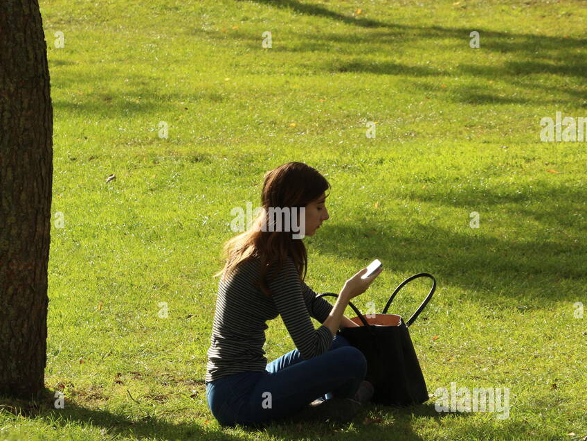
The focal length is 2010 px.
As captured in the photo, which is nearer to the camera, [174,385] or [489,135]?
[174,385]

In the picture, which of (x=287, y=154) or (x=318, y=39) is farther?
(x=318, y=39)

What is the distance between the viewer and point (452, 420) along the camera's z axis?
1210 cm

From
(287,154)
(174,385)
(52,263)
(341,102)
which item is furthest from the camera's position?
(341,102)

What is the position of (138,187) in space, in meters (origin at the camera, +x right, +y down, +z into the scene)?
(-1.84, -0.39, 23.80)

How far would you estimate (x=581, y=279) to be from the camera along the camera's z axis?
1854 cm

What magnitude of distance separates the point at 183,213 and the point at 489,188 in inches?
150

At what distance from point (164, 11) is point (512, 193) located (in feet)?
60.1

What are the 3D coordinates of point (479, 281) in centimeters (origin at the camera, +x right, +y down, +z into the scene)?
(171, 56, 1849)

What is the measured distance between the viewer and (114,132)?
2767 centimetres

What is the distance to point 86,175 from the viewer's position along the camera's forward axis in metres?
24.5

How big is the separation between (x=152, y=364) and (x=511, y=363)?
2631 millimetres

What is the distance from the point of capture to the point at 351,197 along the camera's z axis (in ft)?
75.9

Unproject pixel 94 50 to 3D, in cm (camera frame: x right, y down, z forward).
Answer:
(-356, -304, 3592)

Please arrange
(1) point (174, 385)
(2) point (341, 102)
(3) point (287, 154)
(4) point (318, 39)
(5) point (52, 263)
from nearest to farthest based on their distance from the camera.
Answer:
(1) point (174, 385)
(5) point (52, 263)
(3) point (287, 154)
(2) point (341, 102)
(4) point (318, 39)

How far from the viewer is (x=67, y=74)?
3294cm

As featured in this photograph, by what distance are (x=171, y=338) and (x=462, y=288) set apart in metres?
3.48

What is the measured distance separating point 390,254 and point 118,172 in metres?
5.96

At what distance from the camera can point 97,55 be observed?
116 ft

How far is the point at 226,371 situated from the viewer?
37.9 ft

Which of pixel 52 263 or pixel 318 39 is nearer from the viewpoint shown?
pixel 52 263

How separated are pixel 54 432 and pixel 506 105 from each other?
64.8 ft

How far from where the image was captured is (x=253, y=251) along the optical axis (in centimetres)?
1117
